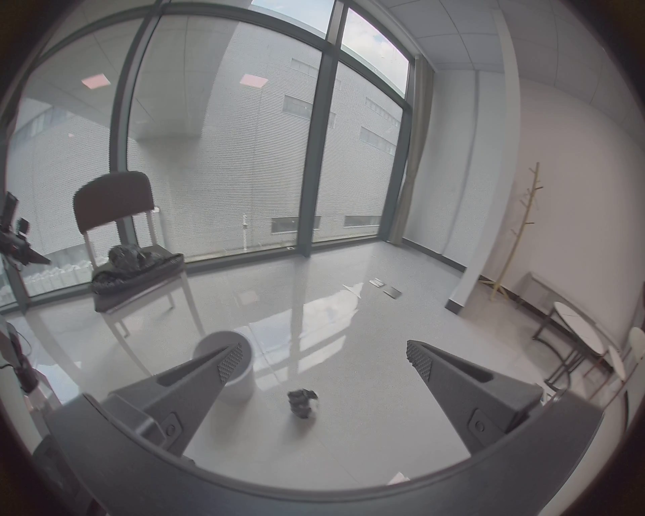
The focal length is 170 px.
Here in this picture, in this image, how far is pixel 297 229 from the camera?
1.763 meters

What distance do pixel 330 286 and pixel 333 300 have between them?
174mm

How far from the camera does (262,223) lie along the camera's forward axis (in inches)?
59.24

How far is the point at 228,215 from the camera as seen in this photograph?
1.294 meters

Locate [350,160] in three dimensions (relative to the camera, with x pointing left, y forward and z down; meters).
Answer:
(-0.314, 1.750, -1.068)

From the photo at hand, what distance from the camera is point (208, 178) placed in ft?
3.525

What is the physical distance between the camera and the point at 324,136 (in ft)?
4.286

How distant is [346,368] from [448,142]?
285.5 cm

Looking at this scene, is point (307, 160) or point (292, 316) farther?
point (307, 160)

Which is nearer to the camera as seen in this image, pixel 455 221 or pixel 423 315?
pixel 423 315

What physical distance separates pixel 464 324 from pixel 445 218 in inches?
63.52

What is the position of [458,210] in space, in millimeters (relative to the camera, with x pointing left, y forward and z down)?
(-1857, 1945, -642)

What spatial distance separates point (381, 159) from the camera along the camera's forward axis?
202.5 cm

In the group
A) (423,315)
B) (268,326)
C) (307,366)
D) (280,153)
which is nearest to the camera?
(307,366)

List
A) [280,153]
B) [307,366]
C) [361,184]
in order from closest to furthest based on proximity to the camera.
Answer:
[307,366]
[280,153]
[361,184]

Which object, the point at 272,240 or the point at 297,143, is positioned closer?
the point at 297,143

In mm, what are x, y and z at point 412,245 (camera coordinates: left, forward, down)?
(-1428, 2562, -196)

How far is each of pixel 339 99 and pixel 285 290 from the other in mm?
1832

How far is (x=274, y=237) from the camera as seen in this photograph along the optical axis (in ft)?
5.379

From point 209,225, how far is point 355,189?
1609mm

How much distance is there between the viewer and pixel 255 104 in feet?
3.311

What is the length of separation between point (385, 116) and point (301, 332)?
2.531 meters

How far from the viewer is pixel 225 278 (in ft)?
4.041
